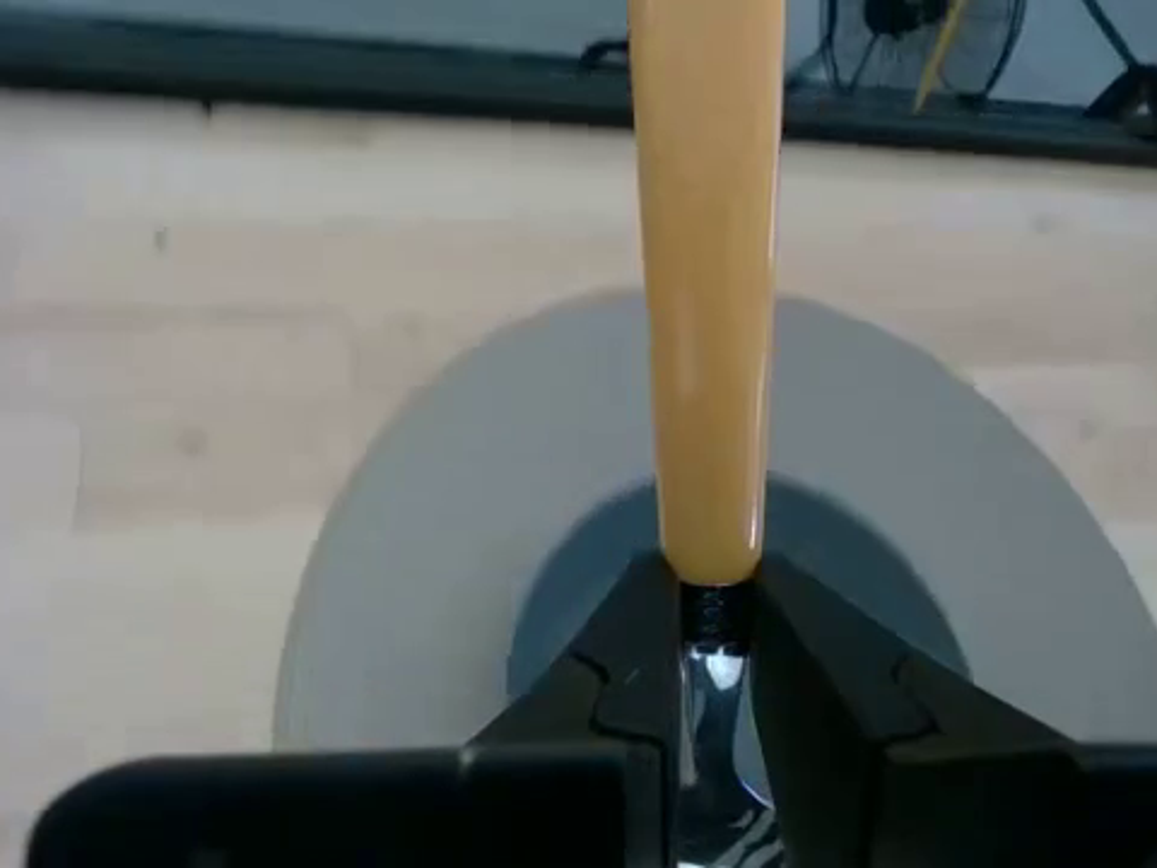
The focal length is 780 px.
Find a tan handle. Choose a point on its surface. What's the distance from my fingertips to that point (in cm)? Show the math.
Where the fingertips would meet: pixel (705, 579), depth ≈ 11.0 cm
Tan handle: pixel (705, 39), depth ≈ 8.8 cm
Ahead = object depth - fingertip depth = 8.8 - 11.0 = -2.2 cm
Right of the fingertips ≈ -0.2 cm
Down from the fingertips ≈ -6.5 cm
Straight-line distance = √(ahead² + right² + down²) = √((-2.2)² + (-0.2)² + (-6.5)²) = 6.9 cm
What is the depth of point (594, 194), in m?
0.41
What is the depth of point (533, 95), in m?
0.41
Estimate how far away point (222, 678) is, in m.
0.26
